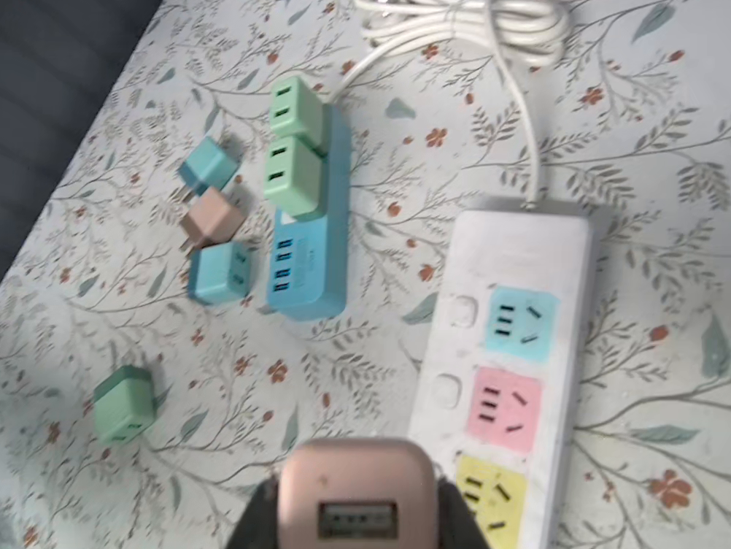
In this image, is the green cube near x=122, y=404 narrower than 2 centimetres? True or false? false
Which of the two, the dusty-pink cube near x=211, y=216 or the shorter glossy blue strip near x=306, y=263, is further from the camera? The dusty-pink cube, it's more distant.
